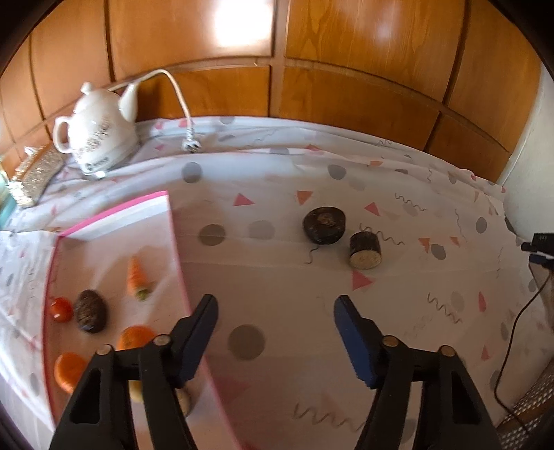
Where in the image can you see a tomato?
[61,309]

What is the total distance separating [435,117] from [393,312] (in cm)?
45.8

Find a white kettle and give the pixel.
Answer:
(99,138)

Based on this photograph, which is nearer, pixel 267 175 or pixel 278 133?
pixel 267 175

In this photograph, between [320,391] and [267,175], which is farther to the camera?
[267,175]

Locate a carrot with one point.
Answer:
(137, 279)

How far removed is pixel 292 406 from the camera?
0.131 m

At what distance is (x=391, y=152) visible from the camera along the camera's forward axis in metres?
0.373

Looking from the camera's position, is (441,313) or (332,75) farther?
(332,75)

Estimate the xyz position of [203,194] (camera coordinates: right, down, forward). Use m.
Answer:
(-0.095, -0.062, 0.266)

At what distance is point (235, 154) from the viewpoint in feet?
0.948

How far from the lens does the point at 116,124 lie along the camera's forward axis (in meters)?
0.265

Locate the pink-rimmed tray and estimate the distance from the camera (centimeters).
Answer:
(159, 249), 20.8 centimeters

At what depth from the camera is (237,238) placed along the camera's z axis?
22.9 cm

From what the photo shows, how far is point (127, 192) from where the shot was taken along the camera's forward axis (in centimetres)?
25.6

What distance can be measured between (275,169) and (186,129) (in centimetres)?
23.5

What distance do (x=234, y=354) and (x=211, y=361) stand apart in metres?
0.021

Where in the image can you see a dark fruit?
(91, 311)

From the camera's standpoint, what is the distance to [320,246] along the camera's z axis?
0.235 meters

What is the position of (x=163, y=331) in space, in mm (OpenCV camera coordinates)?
(-99, 79, 157)

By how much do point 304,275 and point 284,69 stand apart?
37.4 cm

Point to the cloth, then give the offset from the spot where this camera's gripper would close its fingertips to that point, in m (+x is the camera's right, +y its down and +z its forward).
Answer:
(277,194), offset (0.003, -0.098, 0.150)

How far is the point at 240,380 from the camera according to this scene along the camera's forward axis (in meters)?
0.142
